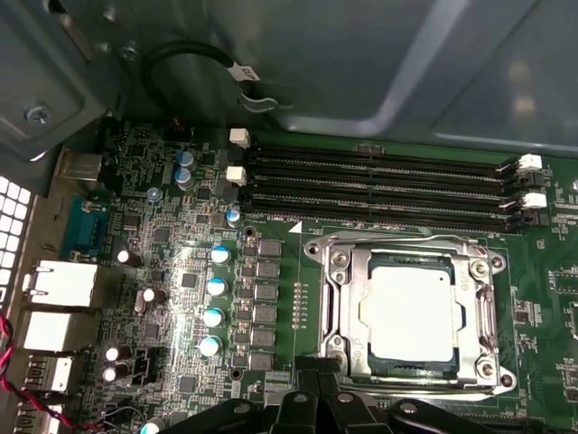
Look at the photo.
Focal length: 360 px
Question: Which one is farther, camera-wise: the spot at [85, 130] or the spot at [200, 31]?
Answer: the spot at [85, 130]

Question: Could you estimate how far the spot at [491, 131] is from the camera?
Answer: approx. 18.3 centimeters

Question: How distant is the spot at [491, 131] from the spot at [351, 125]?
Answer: approx. 7.2 centimeters

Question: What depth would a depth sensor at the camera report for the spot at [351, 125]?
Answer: approx. 19.1 centimeters

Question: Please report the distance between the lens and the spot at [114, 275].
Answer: approx. 16.0 centimeters

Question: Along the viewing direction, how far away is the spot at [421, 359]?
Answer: approx. 16.1 centimeters

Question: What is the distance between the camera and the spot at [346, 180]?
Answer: approx. 18.6 centimeters

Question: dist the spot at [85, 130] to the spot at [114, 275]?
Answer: approx. 7.1 centimeters

